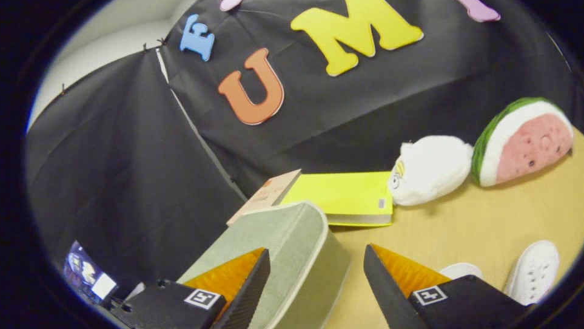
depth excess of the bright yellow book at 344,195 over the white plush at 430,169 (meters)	0.13
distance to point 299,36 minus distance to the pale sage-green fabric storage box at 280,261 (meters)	0.32
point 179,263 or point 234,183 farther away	point 234,183
